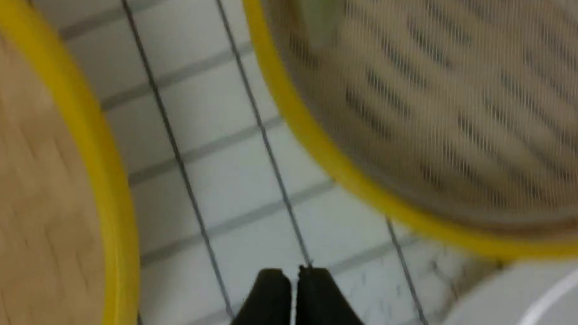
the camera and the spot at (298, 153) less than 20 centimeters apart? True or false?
false
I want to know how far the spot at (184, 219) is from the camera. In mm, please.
303 millimeters
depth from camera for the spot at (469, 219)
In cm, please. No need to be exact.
26 centimeters
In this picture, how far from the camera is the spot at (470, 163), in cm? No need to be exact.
27 centimeters
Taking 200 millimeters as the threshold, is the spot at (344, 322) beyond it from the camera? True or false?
false
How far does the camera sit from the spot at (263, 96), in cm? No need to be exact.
30 centimeters
